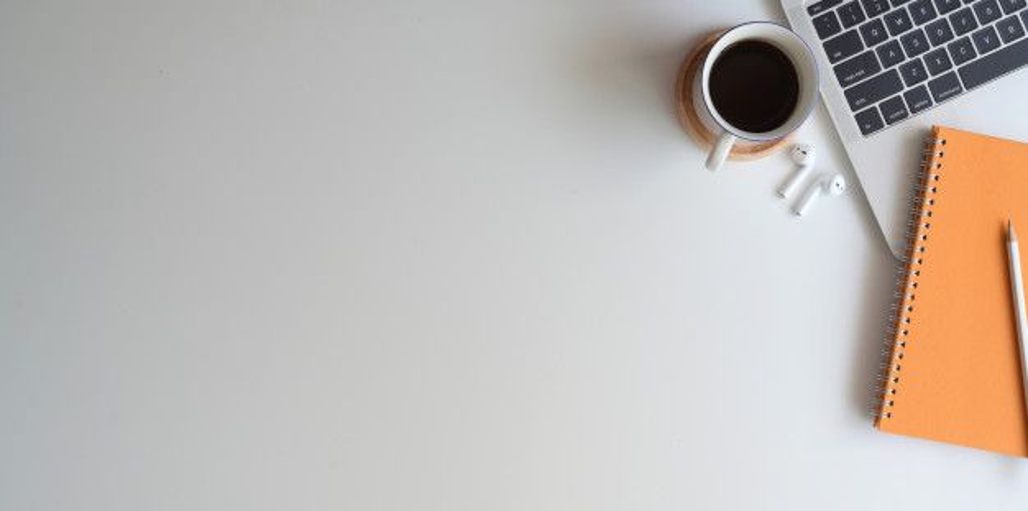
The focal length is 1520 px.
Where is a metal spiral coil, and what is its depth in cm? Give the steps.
Position in the image: (907, 278)
Edges: (877, 419), (933, 137)
Span in pixels = sqrt((933 - 877)^2 + (419 - 137)^2) = 288 px
True span ≈ 22.1 cm
Distance = focal length * true span / span in pixels = 1520 * 22.1 / 288 = 116.6 cm
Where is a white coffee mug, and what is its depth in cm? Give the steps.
Position in the image: (802, 76)
Edges: (706, 166), (797, 35)
Span in pixels = sqrt((797 - 706)^2 + (166 - 35)^2) = 160 px
True span ≈ 11.6 cm
Distance = focal length * true span / span in pixels = 1520 * 11.6 / 160 = 110.2 cm
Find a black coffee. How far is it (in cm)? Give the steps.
Position in the image: (754, 86)
Edges: (729, 46), (779, 125)
Span in pixels = sqrt((779 - 729)^2 + (125 - 46)^2) = 93 px
True span ≈ 6.9 cm
Distance = focal length * true span / span in pixels = 1520 * 6.9 / 93 = 112.8 cm
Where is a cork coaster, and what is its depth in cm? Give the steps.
Position in the image: (693, 117)
Edges: (682, 63), (746, 158)
Span in pixels = sqrt((746 - 682)^2 + (158 - 63)^2) = 115 px
True span ≈ 8.7 cm
Distance = focal length * true span / span in pixels = 1520 * 8.7 / 115 = 115.0 cm
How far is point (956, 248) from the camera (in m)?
1.16
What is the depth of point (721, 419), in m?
1.19
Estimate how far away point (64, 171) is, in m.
1.20
